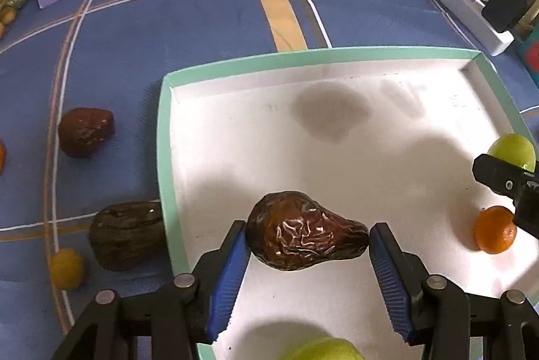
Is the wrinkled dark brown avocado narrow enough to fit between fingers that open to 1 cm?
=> No.
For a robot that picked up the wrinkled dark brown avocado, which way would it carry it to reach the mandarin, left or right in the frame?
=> right
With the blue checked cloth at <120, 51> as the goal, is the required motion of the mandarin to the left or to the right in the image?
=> left
